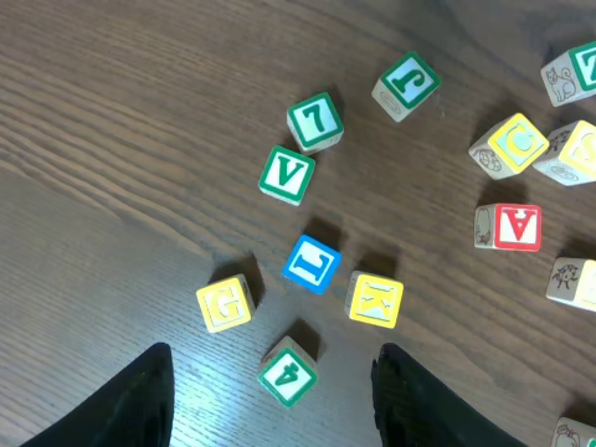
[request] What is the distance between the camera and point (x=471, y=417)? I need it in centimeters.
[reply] About 6.4 cm.
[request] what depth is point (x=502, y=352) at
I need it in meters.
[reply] Depth: 0.293 m.
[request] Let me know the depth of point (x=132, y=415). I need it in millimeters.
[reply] Its depth is about 67 mm.
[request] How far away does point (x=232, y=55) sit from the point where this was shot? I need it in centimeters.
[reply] The camera is 29.9 cm from point (x=232, y=55).
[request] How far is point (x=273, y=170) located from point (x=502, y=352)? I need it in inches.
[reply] Somewhere around 8.1 in.
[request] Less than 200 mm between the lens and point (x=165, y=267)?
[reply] no
